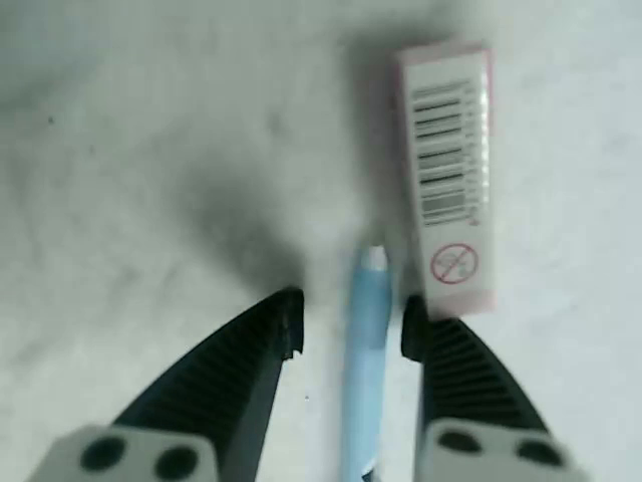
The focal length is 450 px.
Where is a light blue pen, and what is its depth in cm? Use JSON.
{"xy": [366, 342], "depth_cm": 15.1}
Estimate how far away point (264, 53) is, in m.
0.116
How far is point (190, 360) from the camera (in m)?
0.101
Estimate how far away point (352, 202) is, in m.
0.135
